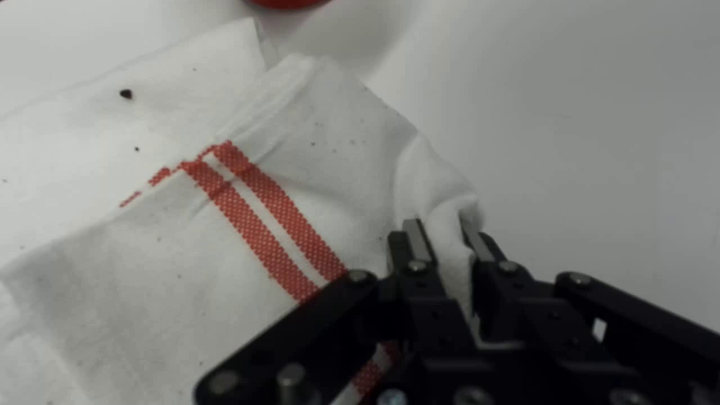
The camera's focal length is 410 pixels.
Check if the spot at <106, 77> is closer to camera than the spot at <399, 288>. True or false? False
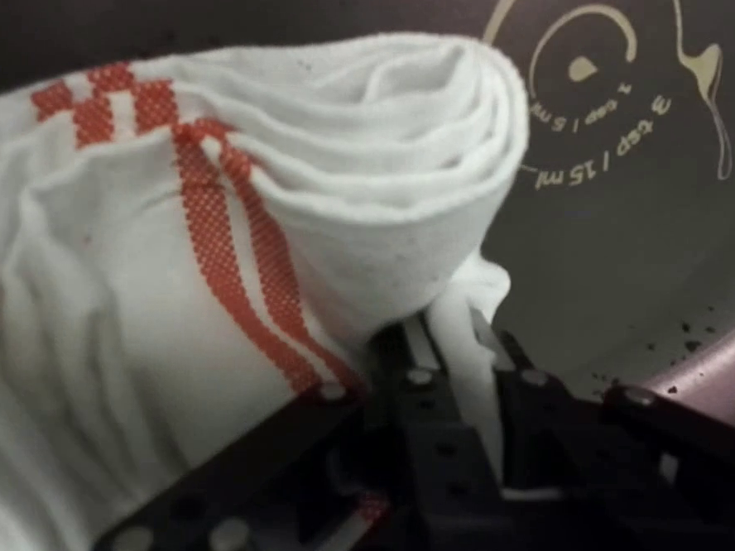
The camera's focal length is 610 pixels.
Check if the spot at <31, 59> is closer to camera than the spot at <667, 252>. True or false? True
